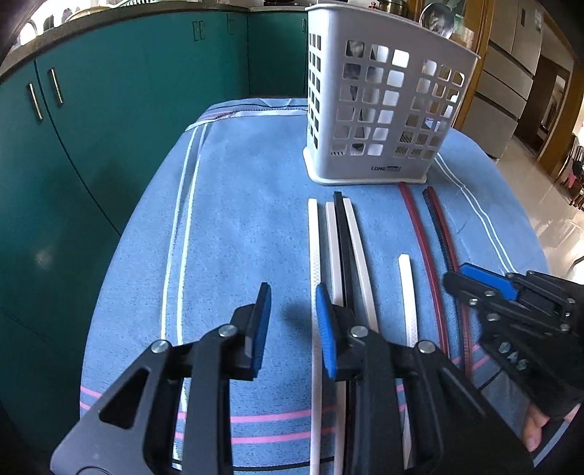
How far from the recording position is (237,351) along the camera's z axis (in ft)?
0.227

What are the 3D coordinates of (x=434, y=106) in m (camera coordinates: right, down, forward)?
(0.124, -0.110, 0.144)

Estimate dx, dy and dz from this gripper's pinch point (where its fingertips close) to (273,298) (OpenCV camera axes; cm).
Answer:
(-1.2, 0.7, 1.0)

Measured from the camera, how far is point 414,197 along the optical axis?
20.5 cm

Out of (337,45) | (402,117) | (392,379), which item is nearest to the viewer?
(392,379)

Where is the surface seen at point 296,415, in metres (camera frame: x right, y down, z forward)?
(0.002, 0.103, 0.096)

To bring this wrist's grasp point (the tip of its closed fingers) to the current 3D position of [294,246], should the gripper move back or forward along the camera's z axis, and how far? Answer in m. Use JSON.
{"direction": "forward", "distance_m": 0.036}

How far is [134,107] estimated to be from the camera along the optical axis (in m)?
0.462

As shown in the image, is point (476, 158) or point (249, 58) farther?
point (249, 58)

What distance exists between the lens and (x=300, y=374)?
0.366 ft

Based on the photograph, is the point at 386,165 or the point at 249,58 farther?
the point at 249,58

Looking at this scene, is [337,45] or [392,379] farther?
[337,45]

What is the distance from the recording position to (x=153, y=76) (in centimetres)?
48.7

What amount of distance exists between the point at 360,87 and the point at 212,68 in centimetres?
110.5

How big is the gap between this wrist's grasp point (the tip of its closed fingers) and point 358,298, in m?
0.048

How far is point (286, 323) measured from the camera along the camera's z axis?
131 mm

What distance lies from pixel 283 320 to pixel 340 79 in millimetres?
164

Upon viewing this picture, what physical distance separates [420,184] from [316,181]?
120mm

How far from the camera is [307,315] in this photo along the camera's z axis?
0.443ft

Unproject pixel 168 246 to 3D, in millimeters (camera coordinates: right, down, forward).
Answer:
(-99, 11, 161)

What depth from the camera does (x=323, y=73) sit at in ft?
0.416

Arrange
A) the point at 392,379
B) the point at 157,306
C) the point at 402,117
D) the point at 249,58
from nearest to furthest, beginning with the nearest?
the point at 392,379
the point at 157,306
the point at 402,117
the point at 249,58

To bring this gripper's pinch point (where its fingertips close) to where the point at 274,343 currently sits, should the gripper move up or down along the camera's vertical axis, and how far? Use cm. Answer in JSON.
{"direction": "down", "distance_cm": 3.1}

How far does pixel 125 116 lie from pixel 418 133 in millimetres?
689

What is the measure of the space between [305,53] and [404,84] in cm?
158.7

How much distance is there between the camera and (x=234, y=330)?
7.6 cm

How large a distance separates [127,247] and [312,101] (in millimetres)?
205
